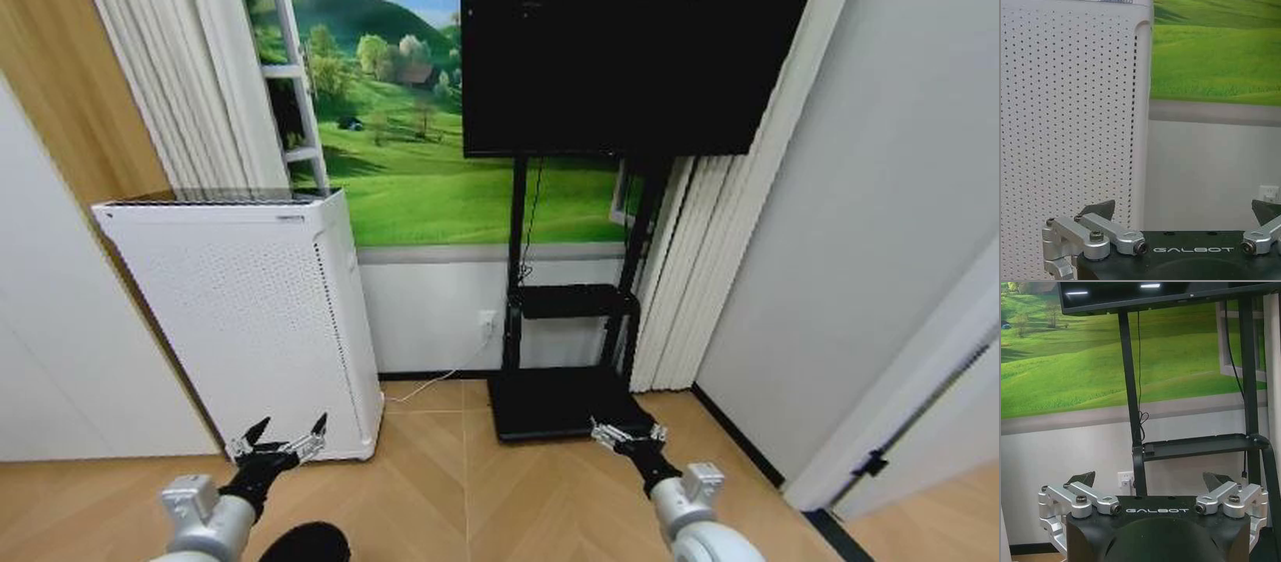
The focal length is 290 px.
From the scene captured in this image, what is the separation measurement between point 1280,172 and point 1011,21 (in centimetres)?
109.9

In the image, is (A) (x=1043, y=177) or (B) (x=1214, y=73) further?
(B) (x=1214, y=73)

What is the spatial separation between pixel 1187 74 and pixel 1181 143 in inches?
11.08

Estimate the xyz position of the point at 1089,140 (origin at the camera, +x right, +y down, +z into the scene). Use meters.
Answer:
(-0.115, 0.002, 0.681)

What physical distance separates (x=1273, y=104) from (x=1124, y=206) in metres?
0.770

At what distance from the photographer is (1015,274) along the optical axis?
779 millimetres

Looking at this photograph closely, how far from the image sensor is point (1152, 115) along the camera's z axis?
1184mm

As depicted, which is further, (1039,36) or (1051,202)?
(1051,202)

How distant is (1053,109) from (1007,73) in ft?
0.403

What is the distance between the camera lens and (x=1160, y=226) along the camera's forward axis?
1.299m

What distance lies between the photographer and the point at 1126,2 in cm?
60.7

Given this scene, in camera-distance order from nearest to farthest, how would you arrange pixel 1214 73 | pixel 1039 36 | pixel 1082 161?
pixel 1039 36 → pixel 1082 161 → pixel 1214 73

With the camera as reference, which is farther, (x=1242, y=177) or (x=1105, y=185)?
(x=1242, y=177)

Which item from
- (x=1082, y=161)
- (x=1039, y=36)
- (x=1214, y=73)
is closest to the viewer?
(x=1039, y=36)

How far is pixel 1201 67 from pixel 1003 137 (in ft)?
2.469

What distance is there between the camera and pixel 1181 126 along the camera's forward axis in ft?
3.897

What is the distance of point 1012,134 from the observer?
0.692m

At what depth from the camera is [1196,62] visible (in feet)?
3.689

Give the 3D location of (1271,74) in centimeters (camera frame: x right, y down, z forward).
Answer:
(51.6, -25.9, 110.6)

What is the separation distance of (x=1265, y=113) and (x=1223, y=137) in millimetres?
196

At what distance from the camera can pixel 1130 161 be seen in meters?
0.689

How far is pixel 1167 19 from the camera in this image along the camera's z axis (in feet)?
3.603

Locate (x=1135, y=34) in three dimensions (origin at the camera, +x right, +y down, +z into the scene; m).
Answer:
(-0.012, -0.224, 0.624)
